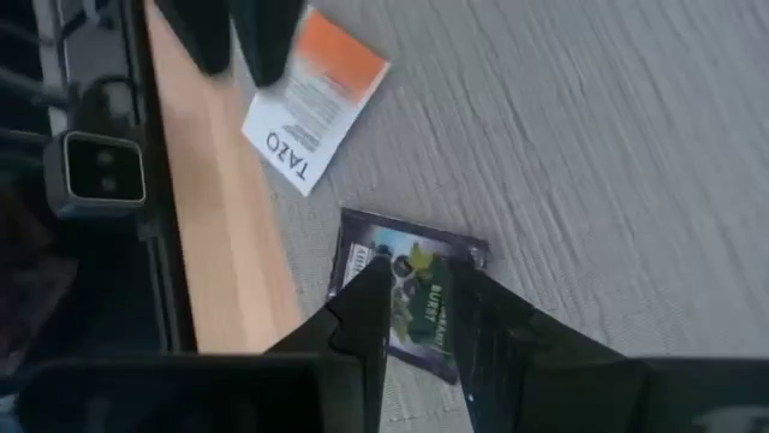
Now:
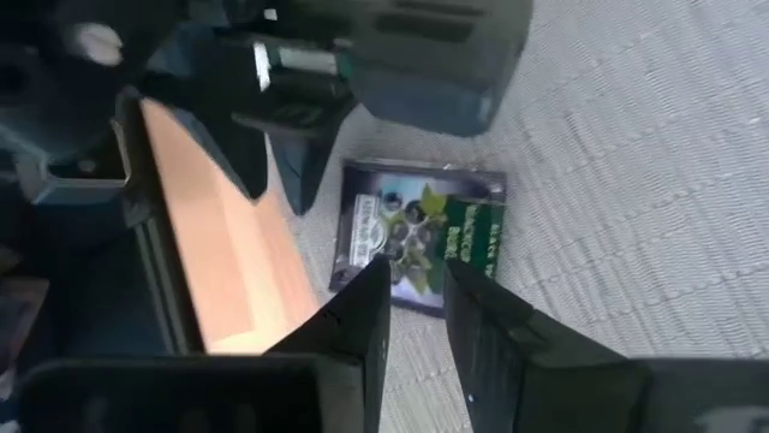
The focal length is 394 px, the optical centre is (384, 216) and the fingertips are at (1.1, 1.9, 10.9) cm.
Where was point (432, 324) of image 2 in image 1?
[413, 372]
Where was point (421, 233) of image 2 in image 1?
[406, 287]
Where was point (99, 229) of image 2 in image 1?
[112, 239]
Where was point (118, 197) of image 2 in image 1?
[133, 214]
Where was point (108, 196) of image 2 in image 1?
[124, 212]
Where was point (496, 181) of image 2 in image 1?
[479, 246]
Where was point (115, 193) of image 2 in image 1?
[131, 210]
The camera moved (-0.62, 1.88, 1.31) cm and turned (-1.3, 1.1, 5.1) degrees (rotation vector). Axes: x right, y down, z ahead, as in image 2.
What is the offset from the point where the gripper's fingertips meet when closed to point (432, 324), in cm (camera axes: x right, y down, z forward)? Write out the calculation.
Same point in image 1: (413, 372)
Lens distortion: small
Without the rotation = (413, 372) rotated by (1.3, -1.1, -5.1) degrees = (418, 359)
Shift in y = 359 - 324 = 35 px
Pixels from centre = 359 - 216 = 143 px
Depth = (focal length × move down - pixels from centre × move ahead) / shift = (394 × 1.88 - 143 × 1.31) / 35 = (740.72 - 187.33) / 35 = 553.39 / 35 = 15.8 cm
Right of the camera = (x - centre x) × depth / focal length = (432 - 384) × 15.8 / 394 = 1.9 cm
Down from the camera = (y - centre y) × depth / focal length = (324 - 216) × 15.8 / 394 = 4.3 cm
Offset = (right, down, depth) - fingertips = (1.9, 4.3, 15.8) - (1.1, 1.9, 10.9) = (0.8, 2.4, 4.9) cm
Between the fingers? no
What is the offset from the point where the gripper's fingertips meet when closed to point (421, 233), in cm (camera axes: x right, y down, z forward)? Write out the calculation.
Same point in image 1: (406, 287)
Lens distortion: small
Without the rotation = (406, 287) rotated by (1.3, -1.1, -5.1) degrees = (404, 276)
Shift in y = 276 - 233 = 43 px
Pixels from centre = 276 - 216 = 60 px
Depth = (focal length × move down - pixels from centre × move ahead) / shift = (394 × 1.88 - 60 × 1.31) / 43 = (740.72 - 78.6) / 43 = 662.12 / 43 = 15.4 cm
Right of the camera = (x - centre x) × depth / focal length = (421 - 384) × 15.4 / 394 = 1.4 cm
Down from the camera = (y - centre y) × depth / focal length = (233 - 216) × 15.4 / 394 = 0.7 cm
Offset = (right, down, depth) - fingertips = (1.4, 0.7, 15.4) - (1.1, 1.9, 10.9) = (0.3, -1.2, 4.5) cm
Between the fingers? no
